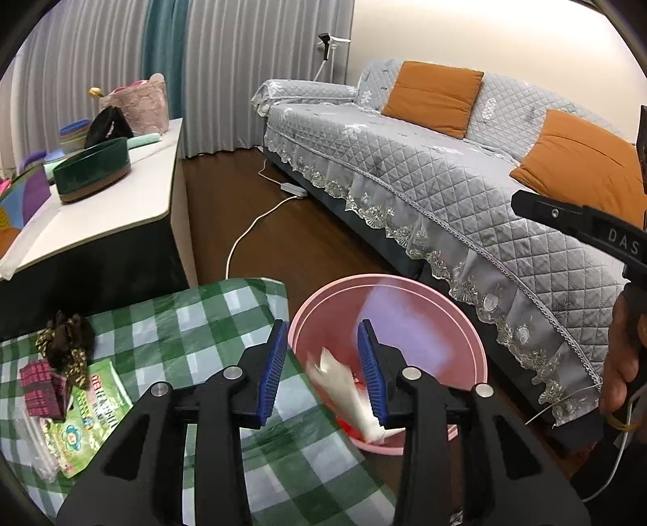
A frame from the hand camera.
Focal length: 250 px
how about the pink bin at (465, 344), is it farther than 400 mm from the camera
No
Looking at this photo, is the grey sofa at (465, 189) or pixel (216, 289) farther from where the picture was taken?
The grey sofa at (465, 189)
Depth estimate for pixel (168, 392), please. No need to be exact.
6 cm
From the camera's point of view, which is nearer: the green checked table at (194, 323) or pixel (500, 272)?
The green checked table at (194, 323)
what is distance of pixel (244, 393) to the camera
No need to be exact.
7 cm
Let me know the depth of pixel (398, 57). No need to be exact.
123 cm
